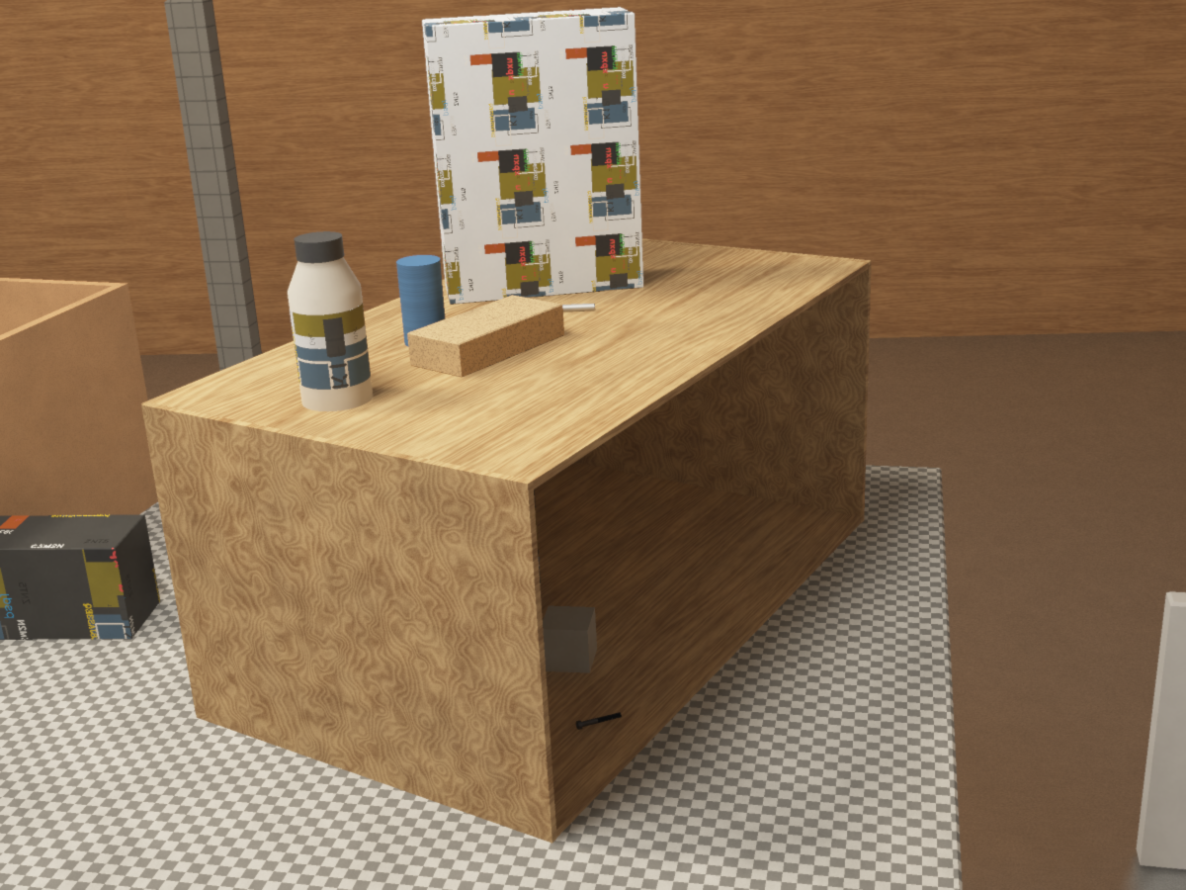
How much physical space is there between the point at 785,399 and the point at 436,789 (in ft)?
1.732

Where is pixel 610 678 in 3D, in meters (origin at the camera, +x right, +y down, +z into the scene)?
(0.013, 0.172, 1.039)

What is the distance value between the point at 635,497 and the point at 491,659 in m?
0.512

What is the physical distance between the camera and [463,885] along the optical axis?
0.840 m

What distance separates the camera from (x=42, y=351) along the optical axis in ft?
4.011

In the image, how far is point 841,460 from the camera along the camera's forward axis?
1269 millimetres

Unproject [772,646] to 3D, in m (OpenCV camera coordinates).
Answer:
(0.138, 0.154, 1.083)

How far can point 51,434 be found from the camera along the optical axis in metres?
1.241

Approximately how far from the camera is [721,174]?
3.938 m

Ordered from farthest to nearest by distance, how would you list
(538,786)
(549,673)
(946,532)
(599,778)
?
(946,532)
(549,673)
(599,778)
(538,786)

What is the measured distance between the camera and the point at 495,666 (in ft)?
2.774

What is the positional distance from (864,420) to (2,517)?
2.423 feet

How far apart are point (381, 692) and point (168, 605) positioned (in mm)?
361

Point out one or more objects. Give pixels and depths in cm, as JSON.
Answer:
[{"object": "cylinder", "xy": [420, 292], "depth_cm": 100.9}, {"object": "bolt", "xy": [597, 720], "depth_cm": 98.1}]

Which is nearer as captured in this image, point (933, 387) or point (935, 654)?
point (935, 654)

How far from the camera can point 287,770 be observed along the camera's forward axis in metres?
0.958

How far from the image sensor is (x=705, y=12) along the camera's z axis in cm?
377.9

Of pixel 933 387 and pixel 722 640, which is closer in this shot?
pixel 722 640
